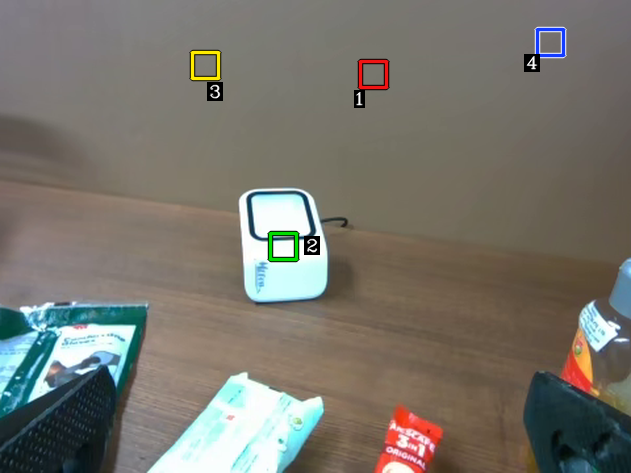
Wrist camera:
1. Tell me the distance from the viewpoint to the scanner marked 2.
44.5 cm
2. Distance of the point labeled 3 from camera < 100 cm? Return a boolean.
True
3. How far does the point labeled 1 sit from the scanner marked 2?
26.5 cm
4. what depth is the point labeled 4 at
48.5 cm
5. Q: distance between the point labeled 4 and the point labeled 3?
43.8 cm
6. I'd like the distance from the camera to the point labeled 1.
54.6 cm
